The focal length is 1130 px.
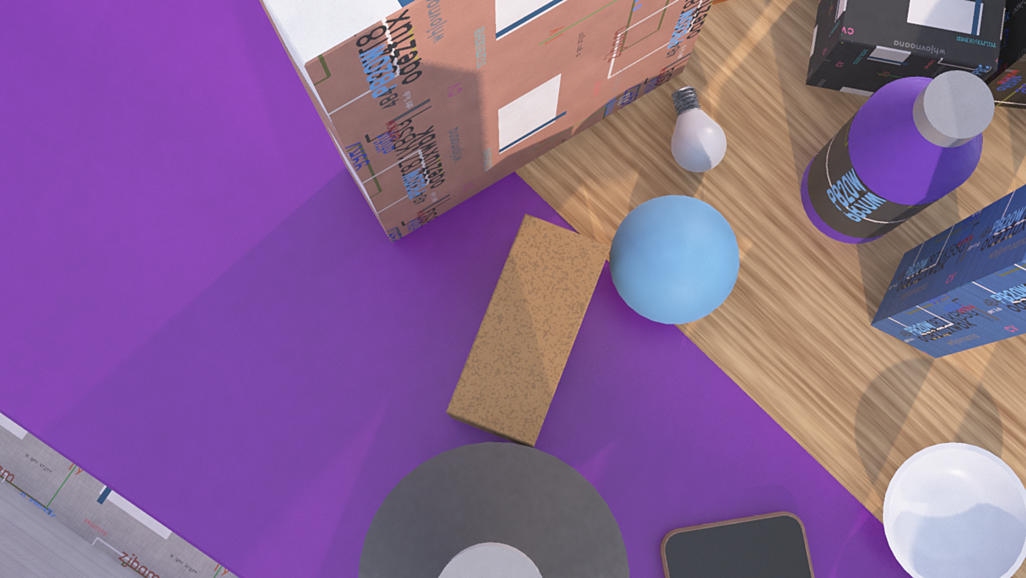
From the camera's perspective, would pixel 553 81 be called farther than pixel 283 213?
No

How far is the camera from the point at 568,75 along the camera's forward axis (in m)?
0.520

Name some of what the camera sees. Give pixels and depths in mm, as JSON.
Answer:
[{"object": "bowl", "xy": [956, 514], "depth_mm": 594}, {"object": "bottle", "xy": [897, 155], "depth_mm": 507}]

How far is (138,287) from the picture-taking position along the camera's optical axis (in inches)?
24.30

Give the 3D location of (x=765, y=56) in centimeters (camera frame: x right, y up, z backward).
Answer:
(14.3, 13.1, -63.9)

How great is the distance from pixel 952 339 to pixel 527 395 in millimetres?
214

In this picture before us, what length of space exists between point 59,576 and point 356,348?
0.684 m

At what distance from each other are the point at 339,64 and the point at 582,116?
25.3cm

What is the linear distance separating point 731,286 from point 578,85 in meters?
0.128

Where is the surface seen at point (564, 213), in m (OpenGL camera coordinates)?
(0.028, 0.042, -0.624)

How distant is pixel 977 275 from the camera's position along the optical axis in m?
0.477

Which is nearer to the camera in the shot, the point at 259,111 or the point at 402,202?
the point at 402,202

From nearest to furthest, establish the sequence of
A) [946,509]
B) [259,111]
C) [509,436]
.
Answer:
[509,436], [946,509], [259,111]

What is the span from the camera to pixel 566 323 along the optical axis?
22.05 inches

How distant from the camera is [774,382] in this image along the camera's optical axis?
60.9 centimetres

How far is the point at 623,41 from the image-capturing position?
1.704 ft

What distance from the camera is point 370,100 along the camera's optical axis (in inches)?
16.19

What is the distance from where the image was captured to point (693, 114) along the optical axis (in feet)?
1.998
